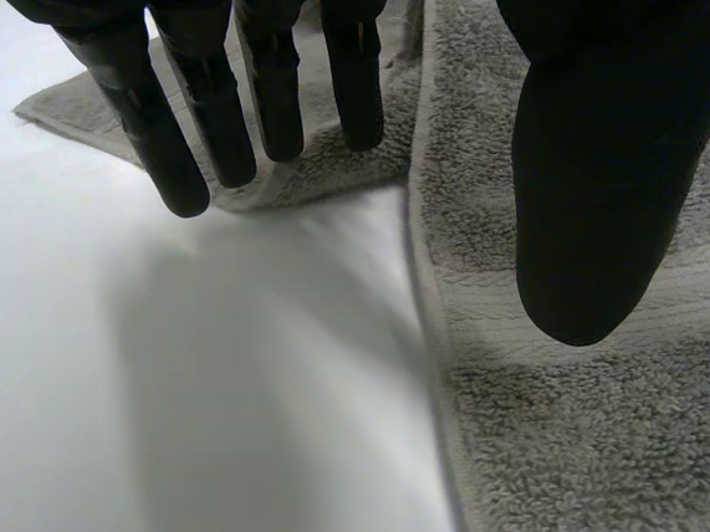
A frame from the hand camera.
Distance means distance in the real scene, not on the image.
A straight line from the point at (210, 490) to the point at (144, 252) would be 105 millimetres long.
The point at (144, 252) sits deeper in the scene than the point at (233, 454), by 45 millimetres.
Depth comparison of the point at (210, 490) and the point at (44, 245): the farther is the point at (44, 245).
The point at (31, 254) has a depth from the camera of 221 millimetres.
Looking through the camera, the point at (29, 256) is about 220 millimetres away.
